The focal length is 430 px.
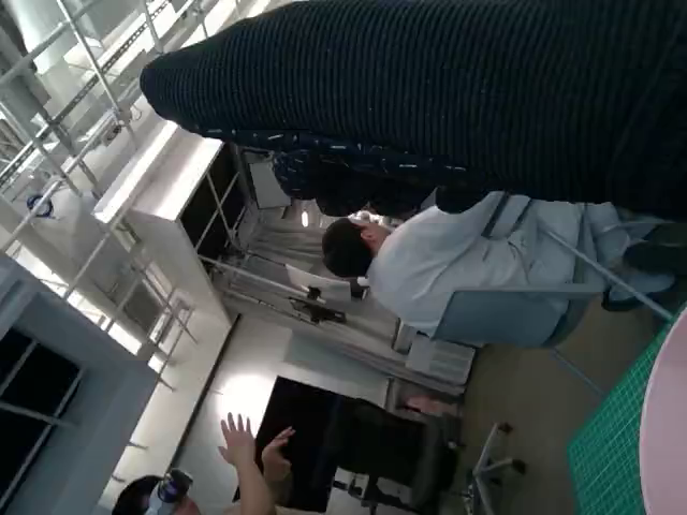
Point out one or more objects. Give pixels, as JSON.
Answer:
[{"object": "seated person", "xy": [430, 263]}]

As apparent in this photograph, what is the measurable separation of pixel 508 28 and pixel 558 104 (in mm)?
15

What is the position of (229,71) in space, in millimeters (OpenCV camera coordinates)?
(-23, -38, 88)

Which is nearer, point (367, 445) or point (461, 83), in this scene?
point (461, 83)

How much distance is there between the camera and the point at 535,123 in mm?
72

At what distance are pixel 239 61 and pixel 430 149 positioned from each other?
0.043 metres

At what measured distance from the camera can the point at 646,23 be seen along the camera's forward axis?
6.2cm

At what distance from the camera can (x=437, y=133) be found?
3.13 inches

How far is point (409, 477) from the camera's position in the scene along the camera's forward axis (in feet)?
8.231

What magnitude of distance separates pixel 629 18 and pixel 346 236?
1226 millimetres

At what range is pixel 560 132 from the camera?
72 mm

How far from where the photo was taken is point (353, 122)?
0.275 ft

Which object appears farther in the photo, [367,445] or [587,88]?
[367,445]

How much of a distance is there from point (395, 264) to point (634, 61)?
1147 mm

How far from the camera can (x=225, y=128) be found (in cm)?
9.4

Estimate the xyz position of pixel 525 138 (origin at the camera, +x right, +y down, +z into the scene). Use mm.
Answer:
(32, -20, 74)

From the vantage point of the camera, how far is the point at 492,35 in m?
0.072
